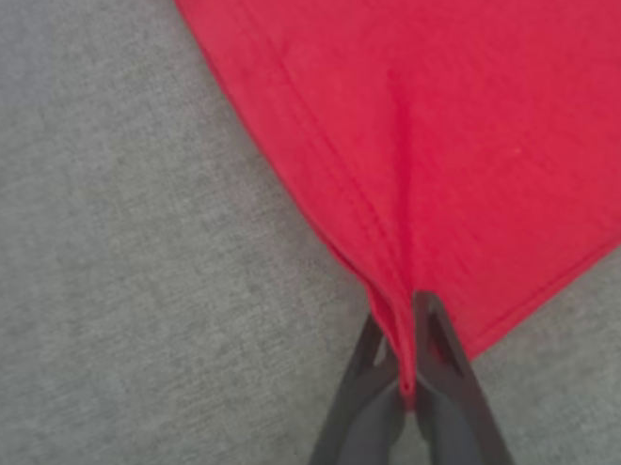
depth to the surface at column 404, row 56 ... 0.131 metres
camera range to the surface at column 612, row 59 ... 0.119 metres
3D distance between the surface at column 588, row 421 and the red hem at pixel column 337, row 205 ... 0.085 metres
